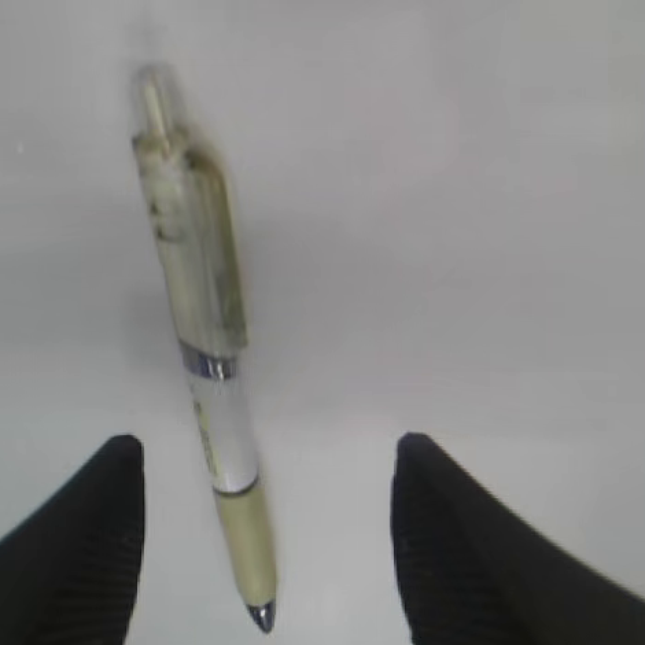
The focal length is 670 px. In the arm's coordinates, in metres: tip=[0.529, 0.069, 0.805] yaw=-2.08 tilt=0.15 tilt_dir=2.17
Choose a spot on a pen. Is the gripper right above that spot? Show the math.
Pen: at (181, 179)
Spot straight below the gripper: (279, 367)
Offset right in the picture ≈ -0.020 m
Offset up in the picture ≈ 0.045 m
Picture right, in the arm's axes = (cos(yaw), sin(yaw)) = (cos(-2.08), sin(-2.08)) = (-0.487, -0.873)
Picture up, in the arm's axes = (-sin(yaw), cos(yaw)) = (0.873, -0.487)
Move = offset right · picture right + offset up · picture up = -0.020 · (-0.487, -0.873) + 0.045 · (0.873, -0.487) = (0.049, -0.004) m
Goal = tip + move = (0.529, 0.069) + (0.049, -0.004) = (0.578, 0.065) m
Length of the move = √(0.049² + (-0.004)²) = 0.049 m
Lined up (within 0.02 m)? 0.049 ≥ 0.02, so no
